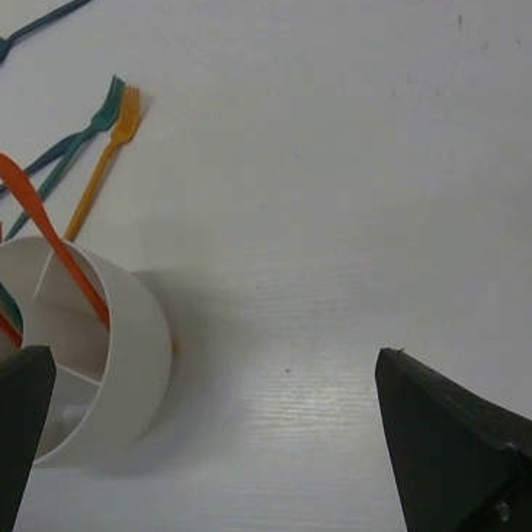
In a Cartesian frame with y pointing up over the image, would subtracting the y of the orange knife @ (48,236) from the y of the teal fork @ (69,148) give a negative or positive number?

positive

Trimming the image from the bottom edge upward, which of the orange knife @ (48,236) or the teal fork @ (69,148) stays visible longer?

the teal fork

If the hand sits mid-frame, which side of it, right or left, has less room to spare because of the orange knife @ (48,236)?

left

